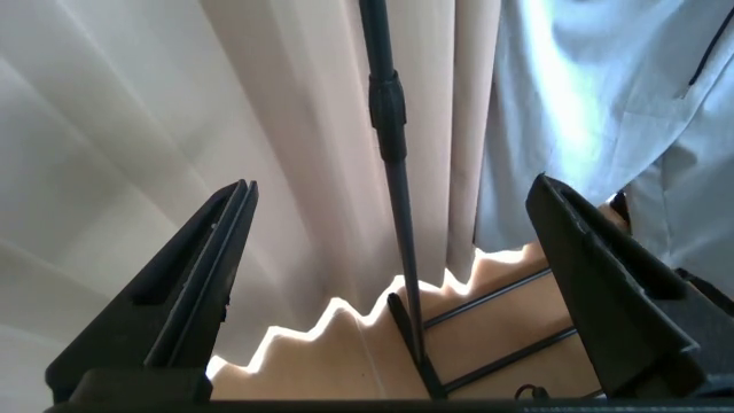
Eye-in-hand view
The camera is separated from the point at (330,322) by 44 inches.
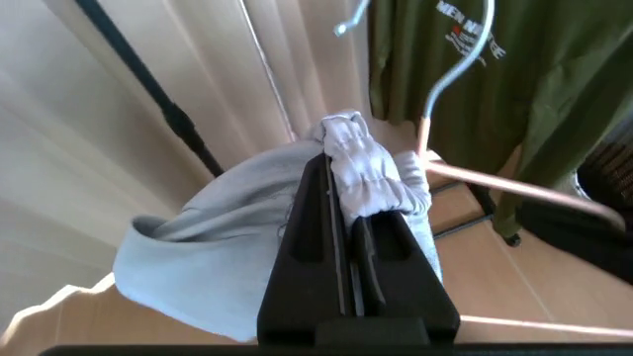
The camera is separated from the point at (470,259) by 45 inches.
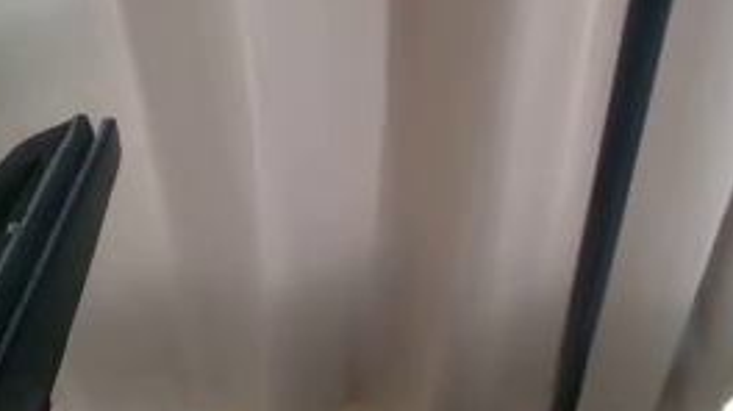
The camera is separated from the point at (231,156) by 31 inches.
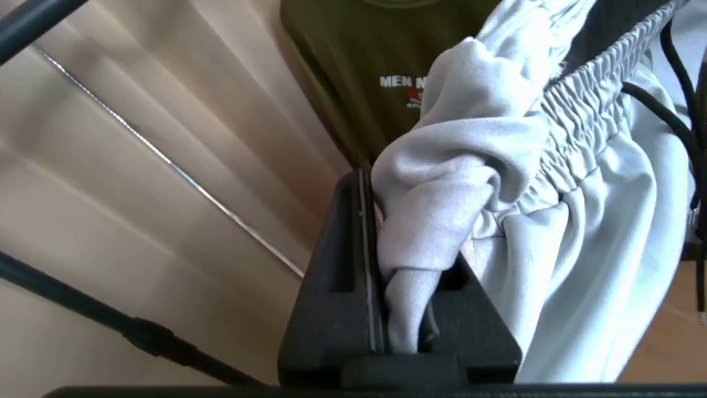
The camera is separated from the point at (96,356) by 25 inches.
